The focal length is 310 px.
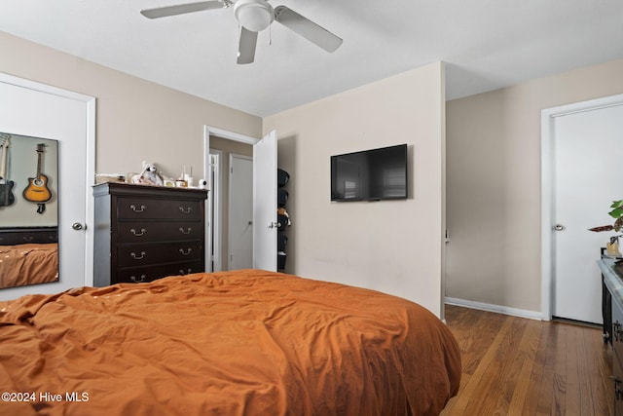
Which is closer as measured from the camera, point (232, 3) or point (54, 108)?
point (232, 3)

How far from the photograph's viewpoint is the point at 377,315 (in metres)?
1.19

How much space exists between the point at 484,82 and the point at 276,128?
2.55 metres

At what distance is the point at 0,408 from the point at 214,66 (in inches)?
116

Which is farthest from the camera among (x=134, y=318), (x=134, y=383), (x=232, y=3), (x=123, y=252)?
(x=123, y=252)

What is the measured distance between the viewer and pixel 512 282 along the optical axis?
130 inches

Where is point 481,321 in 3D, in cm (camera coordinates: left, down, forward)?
(-169, 112, 307)

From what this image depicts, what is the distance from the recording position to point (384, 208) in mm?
3268

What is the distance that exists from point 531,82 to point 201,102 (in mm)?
3648

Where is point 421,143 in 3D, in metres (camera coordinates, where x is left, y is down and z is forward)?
(-1.06, -0.62, 3.00)

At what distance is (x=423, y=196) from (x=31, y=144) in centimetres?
341

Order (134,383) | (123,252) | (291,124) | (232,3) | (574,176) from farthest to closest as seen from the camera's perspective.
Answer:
(291,124), (574,176), (123,252), (232,3), (134,383)

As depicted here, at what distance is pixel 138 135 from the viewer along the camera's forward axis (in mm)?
3119

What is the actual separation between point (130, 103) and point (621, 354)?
3920 mm

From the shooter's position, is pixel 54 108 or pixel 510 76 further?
pixel 510 76

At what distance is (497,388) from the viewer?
1842mm

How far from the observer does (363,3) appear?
2074mm

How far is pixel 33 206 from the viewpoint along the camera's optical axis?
2.51 meters

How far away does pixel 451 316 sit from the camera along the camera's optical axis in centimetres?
324

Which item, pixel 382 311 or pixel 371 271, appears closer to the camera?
pixel 382 311

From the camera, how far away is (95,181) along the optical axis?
9.12ft

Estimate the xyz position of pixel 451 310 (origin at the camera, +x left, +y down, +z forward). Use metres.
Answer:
(-1.56, 1.14, 3.46)

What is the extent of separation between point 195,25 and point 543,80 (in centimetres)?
335
